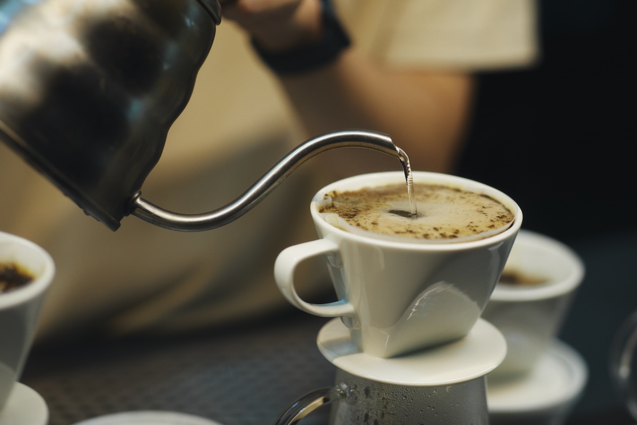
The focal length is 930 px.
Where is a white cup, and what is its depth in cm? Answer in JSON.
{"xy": [401, 275], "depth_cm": 48.5}
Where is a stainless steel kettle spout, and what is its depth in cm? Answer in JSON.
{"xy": [268, 181], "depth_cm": 49.3}
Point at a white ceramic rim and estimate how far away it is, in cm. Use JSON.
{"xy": [418, 179], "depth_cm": 57.9}
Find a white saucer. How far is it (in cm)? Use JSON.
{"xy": [418, 363], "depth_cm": 51.9}
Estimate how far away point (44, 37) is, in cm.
43.3
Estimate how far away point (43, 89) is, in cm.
42.8
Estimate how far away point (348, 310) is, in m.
0.514
